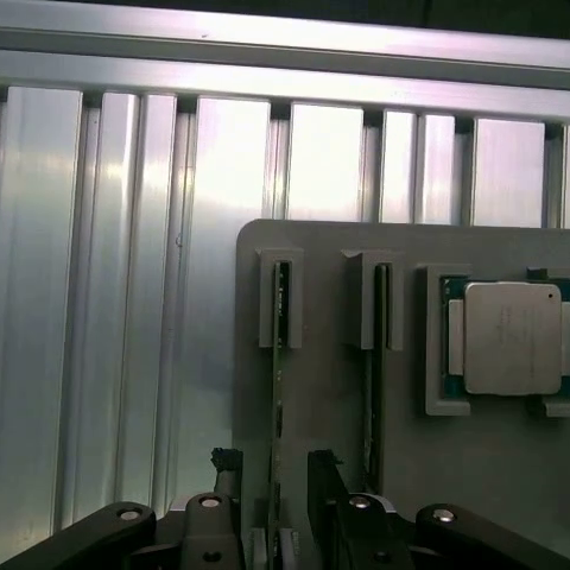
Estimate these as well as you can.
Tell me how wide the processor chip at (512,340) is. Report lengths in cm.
3.8 cm.

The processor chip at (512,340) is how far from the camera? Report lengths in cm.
17.5 cm.

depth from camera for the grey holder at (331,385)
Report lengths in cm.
18.6 cm.

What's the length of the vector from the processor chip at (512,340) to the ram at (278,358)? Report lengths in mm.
89 mm.

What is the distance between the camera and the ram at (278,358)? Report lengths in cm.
18.1 cm.

